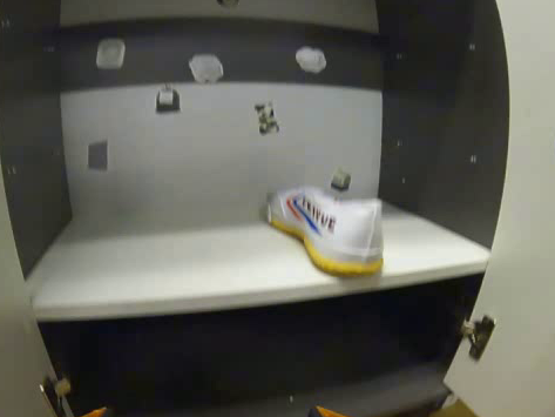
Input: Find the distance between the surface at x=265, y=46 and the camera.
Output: Its depth is about 47.7 cm.
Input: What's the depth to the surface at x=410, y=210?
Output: About 51.3 cm.
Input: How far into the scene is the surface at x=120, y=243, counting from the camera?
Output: Somewhere near 38.6 cm.
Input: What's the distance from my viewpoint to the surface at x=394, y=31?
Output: Around 47.7 cm.
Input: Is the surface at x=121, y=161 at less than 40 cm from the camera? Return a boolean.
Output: false
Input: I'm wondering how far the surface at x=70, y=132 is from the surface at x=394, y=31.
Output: Somewhere around 48.7 cm.
